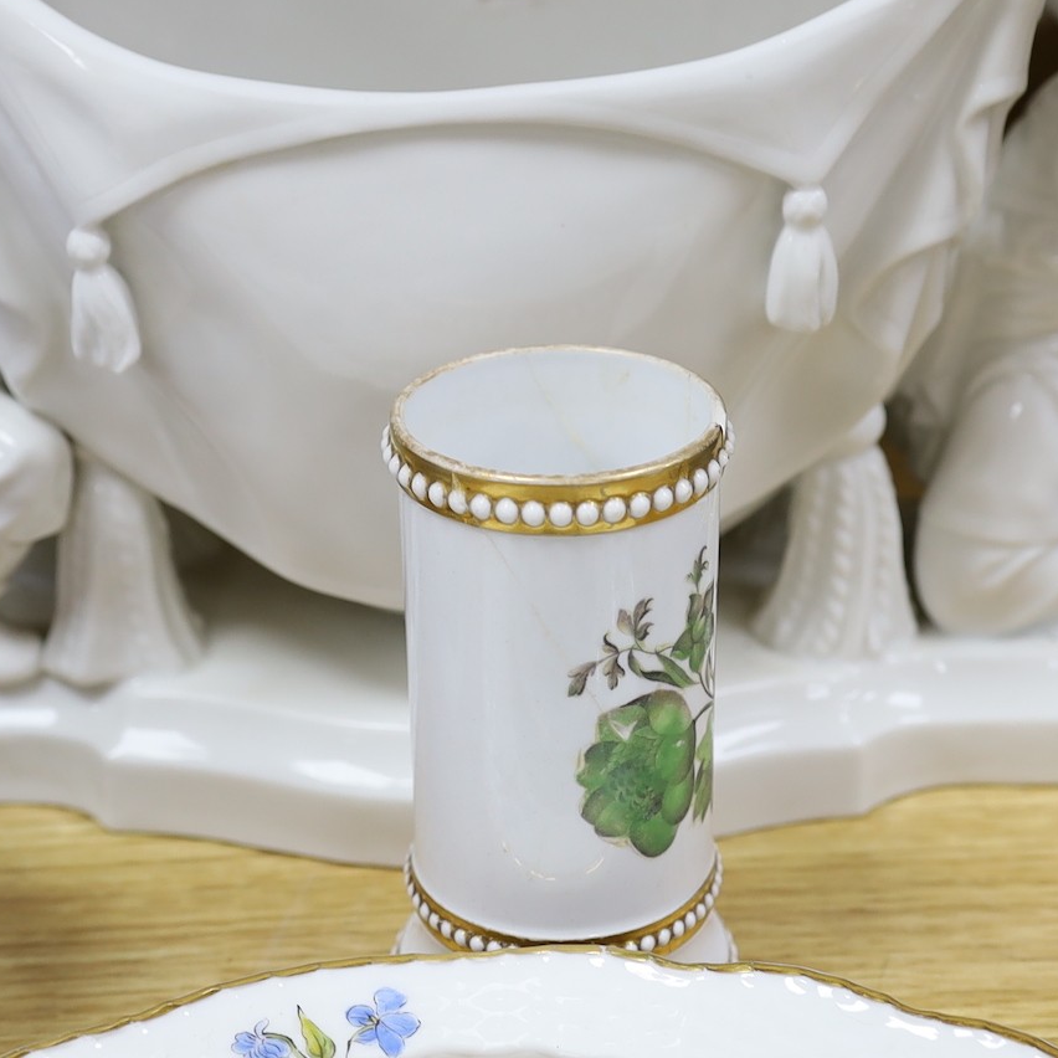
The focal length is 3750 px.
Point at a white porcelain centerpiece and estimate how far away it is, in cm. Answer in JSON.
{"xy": [446, 179], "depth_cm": 70.1}
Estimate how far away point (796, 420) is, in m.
0.760
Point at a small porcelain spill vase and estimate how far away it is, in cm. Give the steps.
Pixel: (564, 648)
Opposite edges: (553, 348), (569, 938)
Apparent size = √((569 - 553)² + (938 - 348)²) = 590 px
True size ≈ 10.4 cm
Depth = focal length · true size / apparent size = 3750 · 10.4 / 590 = 66.1 cm
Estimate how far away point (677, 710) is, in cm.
66.7
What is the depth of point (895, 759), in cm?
78.2
